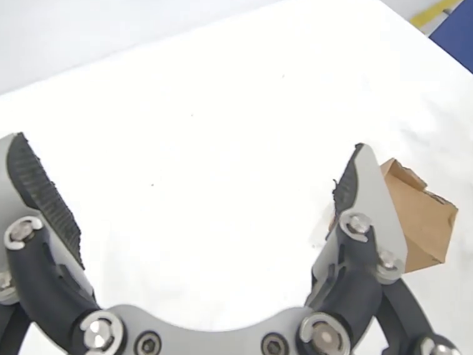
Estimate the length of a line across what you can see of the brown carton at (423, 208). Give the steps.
Actual size ≈ 8.9 cm
Endpoints: (415, 174), (437, 264)
Size in pixels = sqrt((437 - 415)^2 + (264 - 174)^2) = 93 px
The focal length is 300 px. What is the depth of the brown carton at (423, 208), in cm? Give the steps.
Depth = focal length * actual size / size in pixels = 300 * 8.9 / 93 = 28.7 cm
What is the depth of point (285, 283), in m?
0.307
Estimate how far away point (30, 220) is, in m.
0.074
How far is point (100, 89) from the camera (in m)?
0.378
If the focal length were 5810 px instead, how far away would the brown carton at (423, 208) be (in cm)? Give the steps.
Depth = focal length * actual size / size in pixels = 5810 * 8.9 / 93 = 556.0 cm
